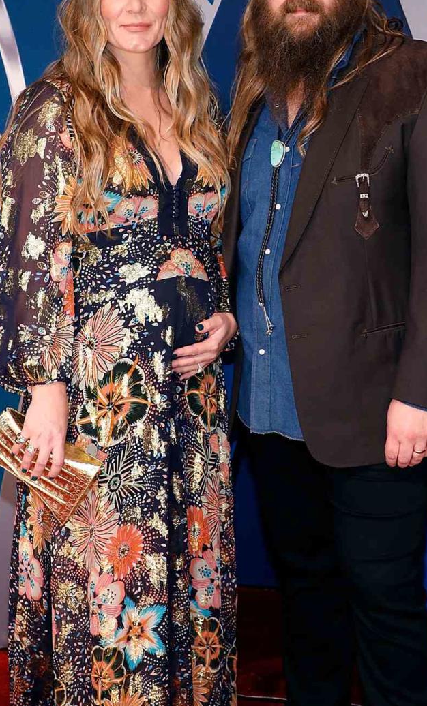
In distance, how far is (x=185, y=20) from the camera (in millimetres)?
2331

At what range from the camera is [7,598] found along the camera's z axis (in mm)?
3244

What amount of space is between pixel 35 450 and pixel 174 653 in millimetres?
561

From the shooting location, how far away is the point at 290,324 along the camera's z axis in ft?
7.12

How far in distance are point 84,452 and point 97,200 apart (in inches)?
20.5

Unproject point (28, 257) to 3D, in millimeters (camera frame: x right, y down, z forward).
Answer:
(-369, -191, 2122)

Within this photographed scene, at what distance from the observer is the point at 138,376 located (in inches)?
86.5

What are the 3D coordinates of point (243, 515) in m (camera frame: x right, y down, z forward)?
(0.09, 0.52, 3.33)

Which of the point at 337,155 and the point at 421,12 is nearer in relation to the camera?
the point at 337,155

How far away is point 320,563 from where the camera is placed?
2.47 m

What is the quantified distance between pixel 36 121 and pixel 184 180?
337 millimetres

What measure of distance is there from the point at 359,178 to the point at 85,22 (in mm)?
674

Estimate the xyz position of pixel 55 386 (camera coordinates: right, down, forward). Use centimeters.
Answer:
(-32, 7, 215)

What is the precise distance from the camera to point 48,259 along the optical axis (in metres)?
2.12

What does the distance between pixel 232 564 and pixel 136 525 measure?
37 centimetres

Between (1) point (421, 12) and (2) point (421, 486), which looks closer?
(2) point (421, 486)

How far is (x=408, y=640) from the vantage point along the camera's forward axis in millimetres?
2173

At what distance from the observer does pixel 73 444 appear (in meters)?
2.20

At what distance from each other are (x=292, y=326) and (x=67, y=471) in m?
0.55

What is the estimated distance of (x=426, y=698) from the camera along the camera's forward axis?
220cm
